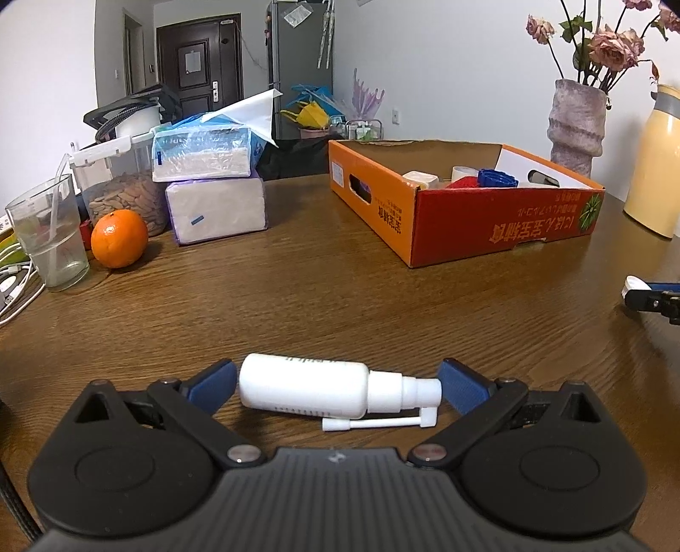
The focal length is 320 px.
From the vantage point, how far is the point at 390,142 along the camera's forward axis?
43.2 cm

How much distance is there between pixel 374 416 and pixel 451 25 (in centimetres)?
159.4

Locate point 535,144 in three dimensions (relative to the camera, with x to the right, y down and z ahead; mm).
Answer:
(684, -482, 874)

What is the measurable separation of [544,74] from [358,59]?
168.6 centimetres

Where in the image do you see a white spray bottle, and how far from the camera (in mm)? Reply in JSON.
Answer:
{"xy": [315, 391], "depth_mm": 141}

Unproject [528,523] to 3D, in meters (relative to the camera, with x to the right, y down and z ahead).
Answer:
(0.031, 0.040, 0.034)

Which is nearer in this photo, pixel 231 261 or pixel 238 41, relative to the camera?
pixel 231 261

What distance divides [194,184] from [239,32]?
4.609 meters

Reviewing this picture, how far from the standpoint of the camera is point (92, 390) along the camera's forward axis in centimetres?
7.2

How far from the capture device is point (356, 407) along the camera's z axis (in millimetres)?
138

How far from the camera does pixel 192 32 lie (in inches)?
116.72

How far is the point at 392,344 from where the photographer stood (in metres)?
0.199

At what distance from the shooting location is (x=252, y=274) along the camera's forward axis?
10.39 inches

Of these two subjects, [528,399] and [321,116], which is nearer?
[528,399]

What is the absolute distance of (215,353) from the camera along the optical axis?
0.190m

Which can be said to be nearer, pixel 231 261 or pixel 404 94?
pixel 231 261

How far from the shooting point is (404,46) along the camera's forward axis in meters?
1.405

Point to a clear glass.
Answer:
(49, 238)

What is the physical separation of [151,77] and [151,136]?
428.3cm
